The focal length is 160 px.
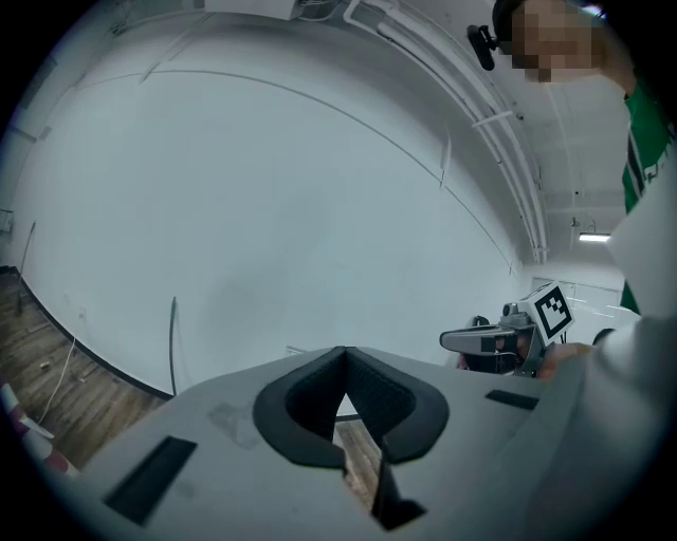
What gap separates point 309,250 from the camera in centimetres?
81.2

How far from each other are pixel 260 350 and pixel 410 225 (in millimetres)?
1220

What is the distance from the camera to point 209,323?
653mm

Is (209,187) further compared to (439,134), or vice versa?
(439,134)

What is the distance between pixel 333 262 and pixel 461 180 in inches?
62.10

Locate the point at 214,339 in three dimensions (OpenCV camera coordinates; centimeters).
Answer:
(-66.0, 36.3, 66.3)

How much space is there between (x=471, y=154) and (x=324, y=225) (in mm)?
2074

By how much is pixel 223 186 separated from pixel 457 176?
188.4 centimetres

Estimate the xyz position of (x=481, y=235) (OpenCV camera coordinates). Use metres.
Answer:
(1.623, -0.405, 1.476)

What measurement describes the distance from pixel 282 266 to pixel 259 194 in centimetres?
37.8

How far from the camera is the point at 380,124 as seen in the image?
0.891m

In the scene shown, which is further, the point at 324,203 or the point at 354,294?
the point at 354,294

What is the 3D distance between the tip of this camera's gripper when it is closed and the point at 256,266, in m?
0.746

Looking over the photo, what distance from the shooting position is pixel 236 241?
67.7 cm

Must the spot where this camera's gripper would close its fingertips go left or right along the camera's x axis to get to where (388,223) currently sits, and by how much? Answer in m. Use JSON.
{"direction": "right", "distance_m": 0.294}

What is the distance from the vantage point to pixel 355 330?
95.5cm

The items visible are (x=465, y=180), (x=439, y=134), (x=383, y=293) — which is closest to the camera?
(x=383, y=293)

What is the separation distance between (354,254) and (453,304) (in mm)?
1160

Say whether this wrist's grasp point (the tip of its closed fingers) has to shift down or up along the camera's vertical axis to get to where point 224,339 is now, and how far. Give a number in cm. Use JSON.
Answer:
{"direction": "down", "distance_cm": 31.0}

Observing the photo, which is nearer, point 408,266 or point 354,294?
point 354,294

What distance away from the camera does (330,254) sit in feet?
2.806

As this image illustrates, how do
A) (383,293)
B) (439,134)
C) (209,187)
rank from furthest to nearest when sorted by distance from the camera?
(439,134) > (383,293) > (209,187)

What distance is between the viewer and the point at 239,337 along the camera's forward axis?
0.714 metres

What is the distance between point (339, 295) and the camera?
2.929ft

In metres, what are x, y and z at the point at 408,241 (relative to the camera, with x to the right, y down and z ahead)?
(0.466, -0.198, 1.047)

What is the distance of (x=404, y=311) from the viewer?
1.090m

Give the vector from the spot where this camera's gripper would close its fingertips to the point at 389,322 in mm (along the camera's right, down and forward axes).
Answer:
(327, 313, 940)
